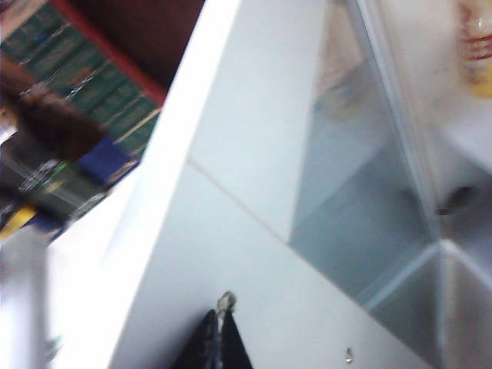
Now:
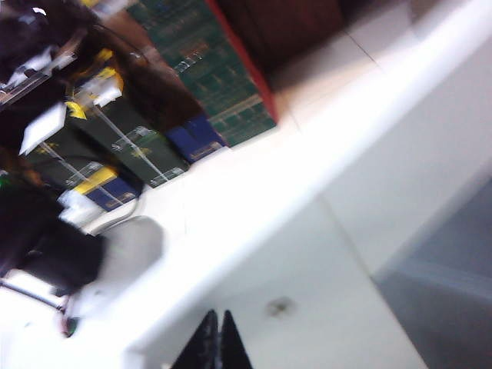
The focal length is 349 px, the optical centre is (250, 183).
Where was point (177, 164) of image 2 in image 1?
[97, 190]
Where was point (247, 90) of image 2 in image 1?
[146, 105]
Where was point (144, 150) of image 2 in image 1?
[57, 184]
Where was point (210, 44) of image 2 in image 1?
[92, 68]
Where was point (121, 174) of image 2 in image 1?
[41, 211]
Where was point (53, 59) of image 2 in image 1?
out of view
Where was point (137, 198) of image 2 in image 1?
[63, 233]
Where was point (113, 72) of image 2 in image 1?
[2, 111]
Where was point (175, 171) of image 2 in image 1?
[96, 199]
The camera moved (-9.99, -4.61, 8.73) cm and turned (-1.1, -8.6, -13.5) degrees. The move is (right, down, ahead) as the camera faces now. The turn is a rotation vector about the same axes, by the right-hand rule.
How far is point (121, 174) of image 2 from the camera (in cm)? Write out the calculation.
Match in image 1: (41, 211)
Lens distortion: small
With the camera's turn undone = (41, 211) rotated by (1.1, 8.6, 13.5) degrees = (106, 162)
Parallax in x = 106 - 121 = -15 px
Pixels from centre = 106 - 250 = -144 px
Depth = (focal length · move right - pixels from centre · move ahead) / parallax = (349 · (-9.99) - (-144) · 8.73) / (-15) = (-3486.51 - (-1257.12)) / (-15) = -2229.39 / (-15) = 148.6 cm
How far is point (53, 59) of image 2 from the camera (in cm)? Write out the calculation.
Match in image 1: out of view, so can't triangulate
Depth by eye ≈ 110.4 cm
